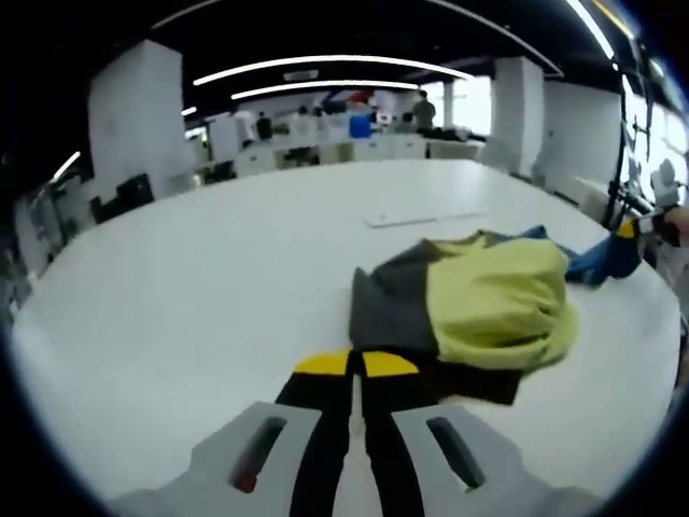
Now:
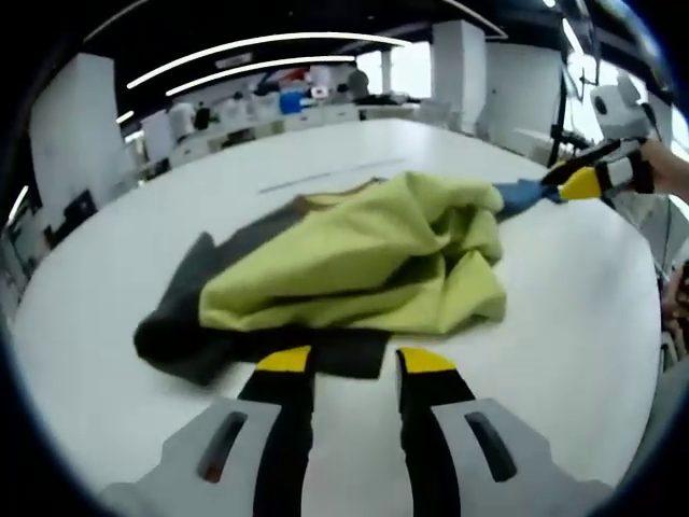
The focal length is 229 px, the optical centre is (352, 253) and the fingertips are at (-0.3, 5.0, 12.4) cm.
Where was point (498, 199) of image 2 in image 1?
[567, 262]
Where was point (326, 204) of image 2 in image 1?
[454, 252]
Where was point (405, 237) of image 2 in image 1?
[540, 294]
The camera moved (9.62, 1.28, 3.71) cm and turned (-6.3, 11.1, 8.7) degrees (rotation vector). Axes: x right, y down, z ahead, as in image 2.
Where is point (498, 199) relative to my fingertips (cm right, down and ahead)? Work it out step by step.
In image 1: (567, 262)
Lens distortion: too large to triangulate
Estimated depth ≈ 21.7 cm
Right of the camera ≈ 16.6 cm
Down from the camera ≈ -6.1 cm
From the fingertips = (right, down, depth) − fingertips = (16.6, -6.1, 21.7) − (-0.3, 5.0, 12.4) = (16.9, -11.1, 9.3) cm
If I closed now, would that point be between the fingertips? no
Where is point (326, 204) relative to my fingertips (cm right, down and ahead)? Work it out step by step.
In image 1: (454, 252)
Lens distortion: too large to triangulate
Estimated depth ≈ 27.1 cm
Right of the camera = (x − centre x) × depth / focal length = (326 − 352) × 27.1 / 229 = -3.1 cm
Down from the camera = (y − centre y) × depth / focal length = (204 − 253) × 27.1 / 229 = -5.8 cm
From the fingertips = (right, down, depth) − fingertips = (-3.1, -5.8, 27.1) − (-0.3, 5.0, 12.4) = (-2.8, -10.8, 14.7) cm
If I closed now, would that point be between the fingertips? no
